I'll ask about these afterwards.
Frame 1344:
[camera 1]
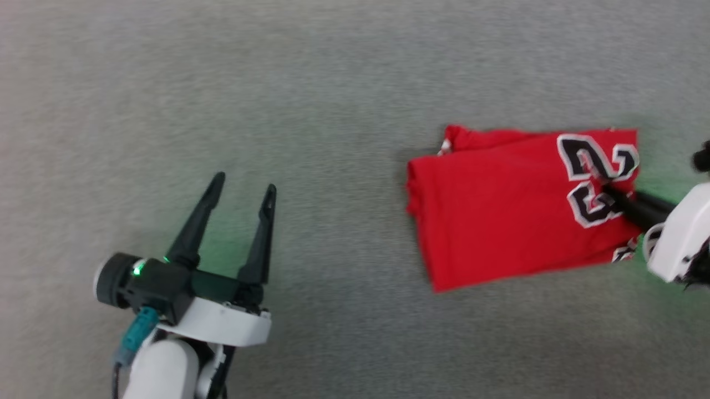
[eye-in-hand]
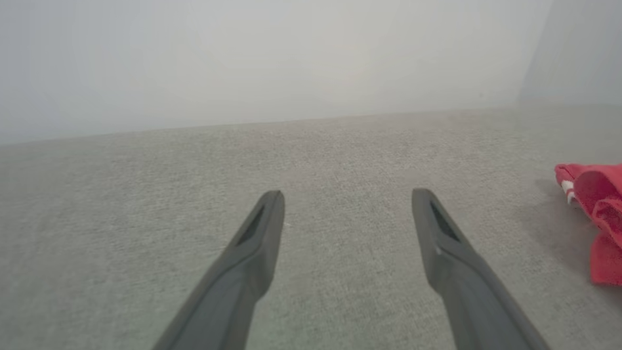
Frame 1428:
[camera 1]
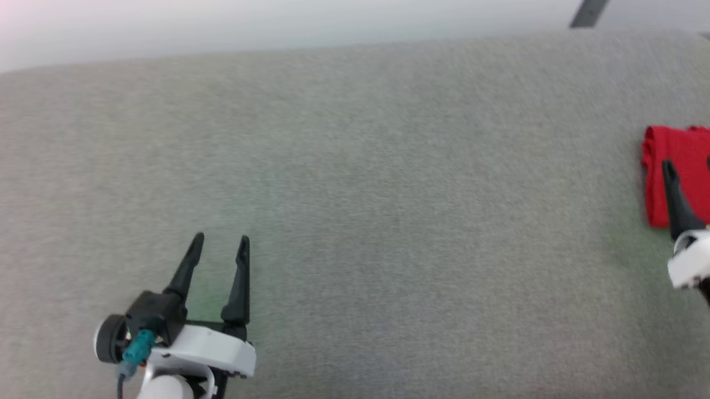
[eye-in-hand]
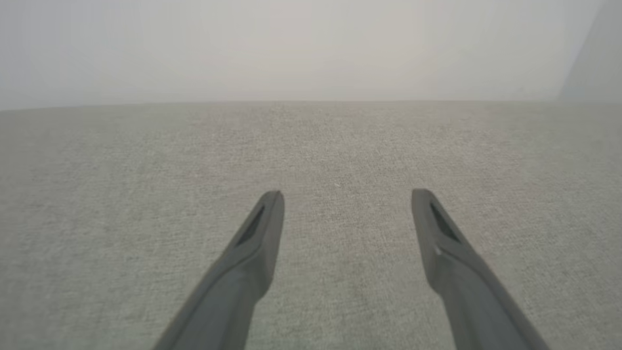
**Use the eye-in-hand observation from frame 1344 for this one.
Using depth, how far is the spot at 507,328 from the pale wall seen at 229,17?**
45.3 cm

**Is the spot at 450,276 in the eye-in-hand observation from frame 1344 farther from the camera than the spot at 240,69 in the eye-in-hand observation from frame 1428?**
no

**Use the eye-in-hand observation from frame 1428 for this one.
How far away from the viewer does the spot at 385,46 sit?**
50.1 cm

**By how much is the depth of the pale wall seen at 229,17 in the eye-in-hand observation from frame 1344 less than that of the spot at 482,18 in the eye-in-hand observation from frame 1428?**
7.3 cm

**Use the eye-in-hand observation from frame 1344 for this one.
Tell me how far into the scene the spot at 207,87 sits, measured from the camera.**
46.2 cm

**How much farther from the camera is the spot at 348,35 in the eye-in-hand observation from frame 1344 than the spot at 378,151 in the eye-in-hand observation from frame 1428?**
19.6 cm

